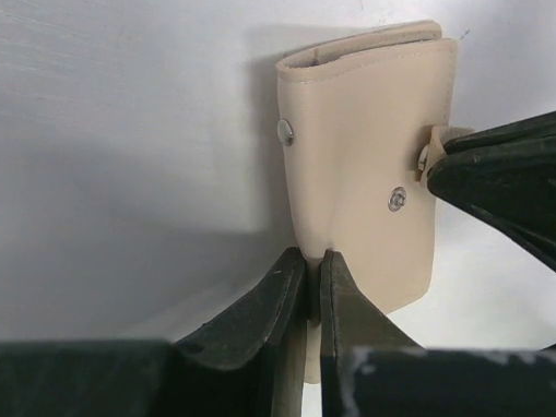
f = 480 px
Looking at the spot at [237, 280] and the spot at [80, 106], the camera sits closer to the spot at [80, 106].
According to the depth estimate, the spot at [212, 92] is 12.2 centimetres from the camera.
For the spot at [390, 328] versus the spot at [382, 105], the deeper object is the spot at [382, 105].
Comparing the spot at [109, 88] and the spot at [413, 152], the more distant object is the spot at [413, 152].
